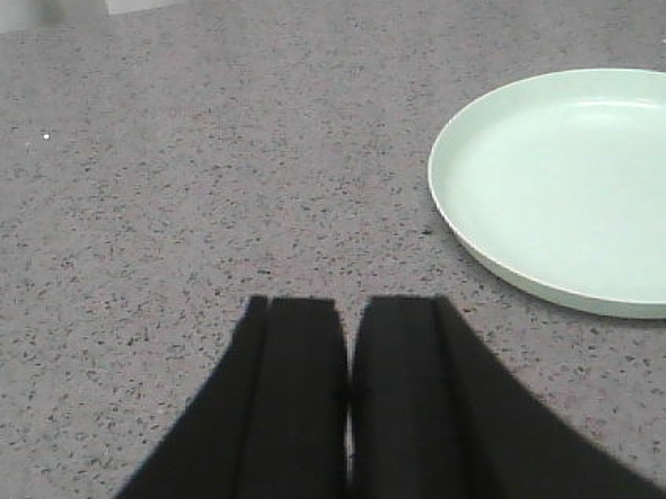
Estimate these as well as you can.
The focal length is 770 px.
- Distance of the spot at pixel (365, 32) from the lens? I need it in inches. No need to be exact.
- 22 inches.
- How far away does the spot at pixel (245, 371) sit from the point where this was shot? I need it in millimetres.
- 96 millimetres.
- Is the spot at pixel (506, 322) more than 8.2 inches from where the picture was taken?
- Yes.
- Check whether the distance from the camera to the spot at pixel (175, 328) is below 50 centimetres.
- Yes.
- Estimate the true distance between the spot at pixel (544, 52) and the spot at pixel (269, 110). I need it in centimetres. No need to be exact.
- 19 centimetres.
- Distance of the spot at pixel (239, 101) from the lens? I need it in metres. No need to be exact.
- 0.50 metres.
